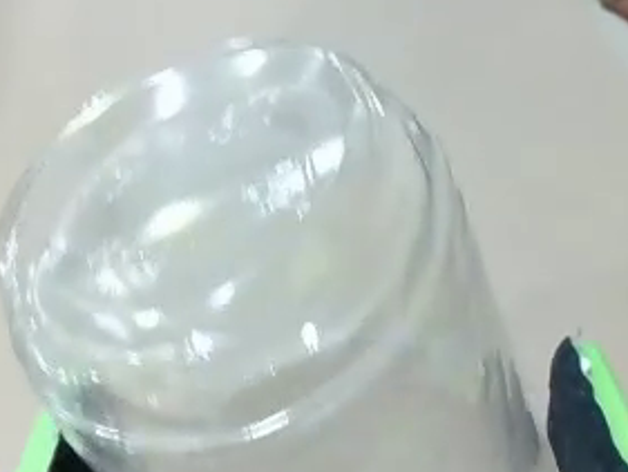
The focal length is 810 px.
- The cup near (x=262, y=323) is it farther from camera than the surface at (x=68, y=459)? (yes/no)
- no
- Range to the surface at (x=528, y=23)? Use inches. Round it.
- The depth is 10 inches.
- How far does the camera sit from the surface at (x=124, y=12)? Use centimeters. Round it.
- 32 centimeters or so.
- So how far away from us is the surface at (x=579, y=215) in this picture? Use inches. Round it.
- It's roughly 8 inches from the lens.
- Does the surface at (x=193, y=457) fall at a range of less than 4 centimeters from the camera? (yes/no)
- no
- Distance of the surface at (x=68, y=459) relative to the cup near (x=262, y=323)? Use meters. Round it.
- I'd say 0.05 meters.
